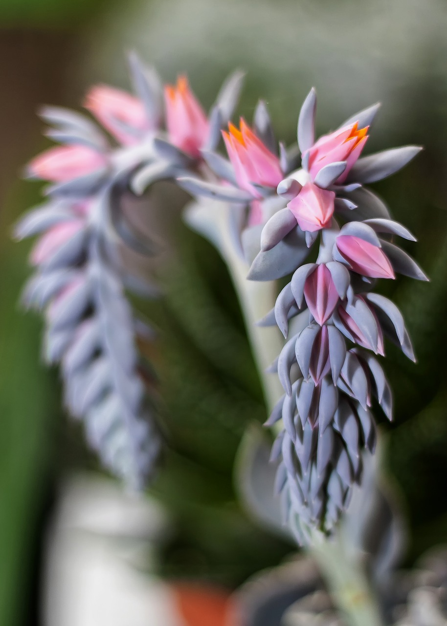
For the pink flower bud near x=185, y=118, the width is 9 millimeters.
Side to side, the width of the curved flower stalk near x=97, y=274 is about 28 millimeters.
The real-world length of the pink flower bud near x=185, y=118 comes to approximately 17 millimeters.
